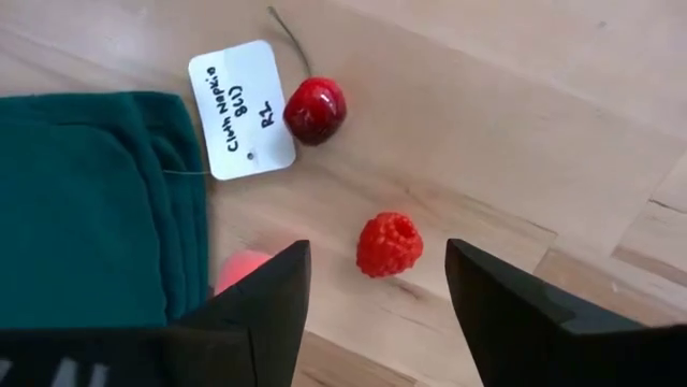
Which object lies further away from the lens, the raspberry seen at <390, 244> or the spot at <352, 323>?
the spot at <352, 323>

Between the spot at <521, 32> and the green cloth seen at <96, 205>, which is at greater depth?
the green cloth seen at <96, 205>

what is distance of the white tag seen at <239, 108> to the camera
approximately 139 mm

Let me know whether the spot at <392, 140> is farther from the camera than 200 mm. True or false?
false

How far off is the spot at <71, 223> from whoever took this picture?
approximately 158 mm

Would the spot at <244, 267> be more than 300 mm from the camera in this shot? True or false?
false

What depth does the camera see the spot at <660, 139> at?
approximately 119 mm

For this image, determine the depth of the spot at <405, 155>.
approximately 135 mm

